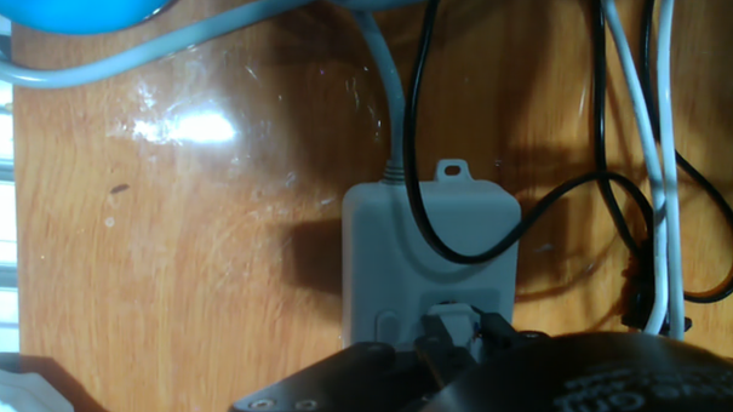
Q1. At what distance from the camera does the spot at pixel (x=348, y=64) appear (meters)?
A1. I'd estimate 0.227m.

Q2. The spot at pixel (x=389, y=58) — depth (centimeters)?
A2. 22.4cm or so.

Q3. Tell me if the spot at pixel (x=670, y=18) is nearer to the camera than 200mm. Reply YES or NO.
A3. NO

